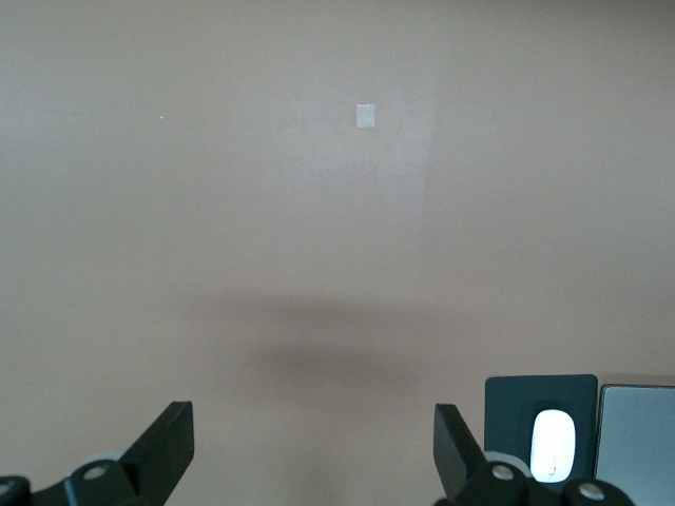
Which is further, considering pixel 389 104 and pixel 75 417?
pixel 75 417

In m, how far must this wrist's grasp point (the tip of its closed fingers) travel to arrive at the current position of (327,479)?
0.525

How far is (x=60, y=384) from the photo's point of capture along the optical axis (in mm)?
606

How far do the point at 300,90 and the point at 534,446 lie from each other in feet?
1.966

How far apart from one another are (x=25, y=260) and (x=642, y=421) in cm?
91.6

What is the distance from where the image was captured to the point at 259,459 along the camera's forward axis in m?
0.612

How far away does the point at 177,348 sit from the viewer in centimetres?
59.5

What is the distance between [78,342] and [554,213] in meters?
0.705

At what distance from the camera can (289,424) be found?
60.4 cm

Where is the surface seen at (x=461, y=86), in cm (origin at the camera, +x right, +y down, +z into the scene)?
(16.0, -22.7, 54.1)

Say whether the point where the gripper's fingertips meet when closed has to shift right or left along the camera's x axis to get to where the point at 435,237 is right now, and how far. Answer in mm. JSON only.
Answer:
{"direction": "right", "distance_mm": 141}

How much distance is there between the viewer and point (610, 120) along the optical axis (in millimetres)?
541

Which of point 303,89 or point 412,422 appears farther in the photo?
point 412,422

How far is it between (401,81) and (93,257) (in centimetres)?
49.6

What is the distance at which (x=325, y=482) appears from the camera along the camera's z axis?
61.4 centimetres

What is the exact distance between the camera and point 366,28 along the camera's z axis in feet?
1.753

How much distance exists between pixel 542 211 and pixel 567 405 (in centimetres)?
28.5

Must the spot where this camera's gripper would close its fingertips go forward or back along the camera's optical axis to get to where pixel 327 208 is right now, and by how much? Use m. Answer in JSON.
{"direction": "forward", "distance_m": 0.401}

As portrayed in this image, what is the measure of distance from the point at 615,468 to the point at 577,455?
0.054 m

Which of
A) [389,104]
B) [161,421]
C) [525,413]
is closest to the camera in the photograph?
[161,421]

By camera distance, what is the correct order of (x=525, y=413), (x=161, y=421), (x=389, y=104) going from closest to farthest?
(x=161, y=421), (x=389, y=104), (x=525, y=413)

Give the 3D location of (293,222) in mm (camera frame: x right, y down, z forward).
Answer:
(-65, -48, 569)

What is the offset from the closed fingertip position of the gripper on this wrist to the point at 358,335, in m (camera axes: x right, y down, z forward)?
(0.035, 0.050, 0.422)

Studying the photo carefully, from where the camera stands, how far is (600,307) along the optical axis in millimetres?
572

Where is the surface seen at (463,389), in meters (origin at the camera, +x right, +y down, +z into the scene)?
(0.178, 0.192, 0.592)

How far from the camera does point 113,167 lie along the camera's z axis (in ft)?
1.856
